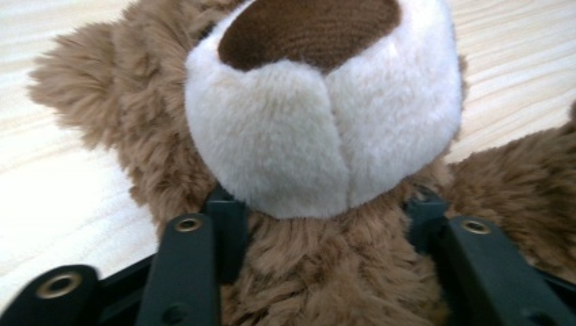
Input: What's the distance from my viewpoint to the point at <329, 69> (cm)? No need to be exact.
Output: Approx. 6 centimeters.
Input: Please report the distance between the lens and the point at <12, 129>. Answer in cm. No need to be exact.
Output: Approx. 16 centimeters.
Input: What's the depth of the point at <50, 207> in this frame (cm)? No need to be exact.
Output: Approx. 15 centimeters.
